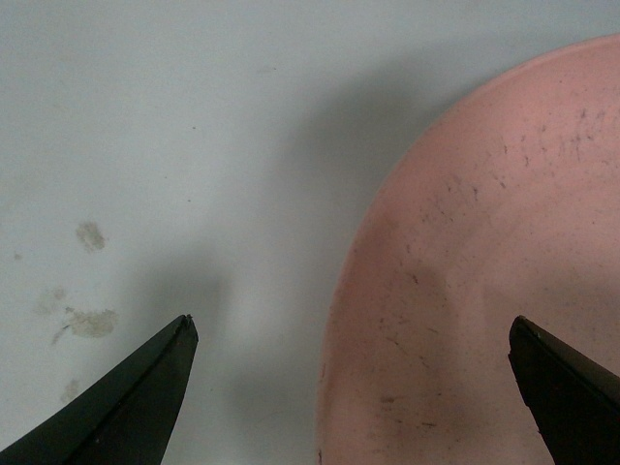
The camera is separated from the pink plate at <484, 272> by 118 mm.
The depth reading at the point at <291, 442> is 108 mm.
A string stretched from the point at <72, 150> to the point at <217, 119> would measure 54 mm.
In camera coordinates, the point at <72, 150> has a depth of 139 mm.
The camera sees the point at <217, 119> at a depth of 141 mm.
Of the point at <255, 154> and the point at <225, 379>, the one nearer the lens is the point at <225, 379>.
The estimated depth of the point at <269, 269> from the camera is 124 mm.
